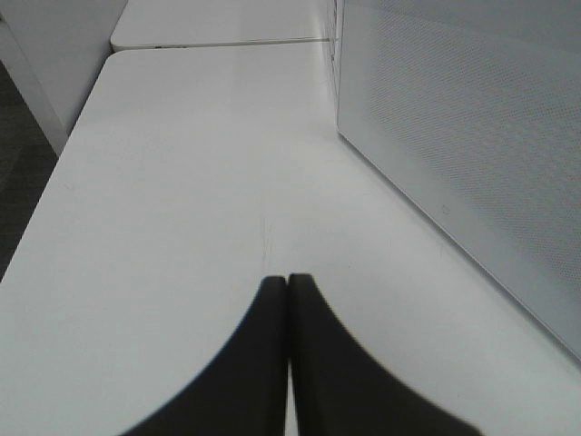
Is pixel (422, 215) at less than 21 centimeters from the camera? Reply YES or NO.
NO
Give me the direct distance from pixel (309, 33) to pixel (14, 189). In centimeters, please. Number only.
124.4
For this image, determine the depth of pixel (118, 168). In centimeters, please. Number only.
52.2
